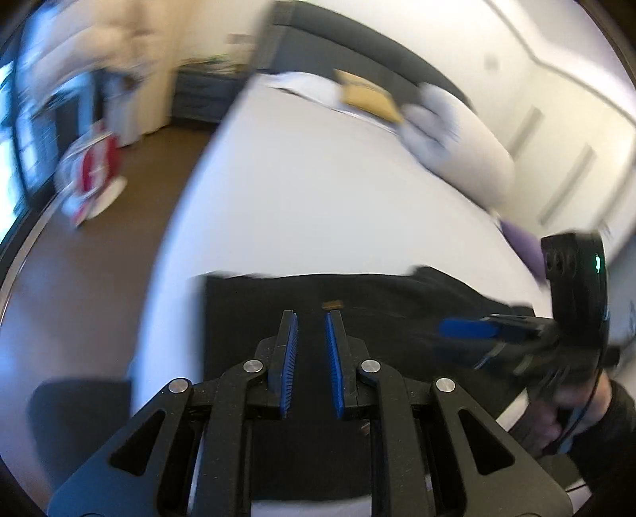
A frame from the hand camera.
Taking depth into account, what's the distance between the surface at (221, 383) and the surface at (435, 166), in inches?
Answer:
Just about 53.9in.
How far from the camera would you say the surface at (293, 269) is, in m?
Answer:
About 0.328m.
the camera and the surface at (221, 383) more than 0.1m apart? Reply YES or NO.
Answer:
NO.
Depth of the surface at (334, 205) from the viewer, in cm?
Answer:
About 48.6cm.
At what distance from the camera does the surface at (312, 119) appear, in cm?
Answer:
Approximately 94.0cm.
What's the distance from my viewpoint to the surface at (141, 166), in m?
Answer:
The depth is 1.360m.
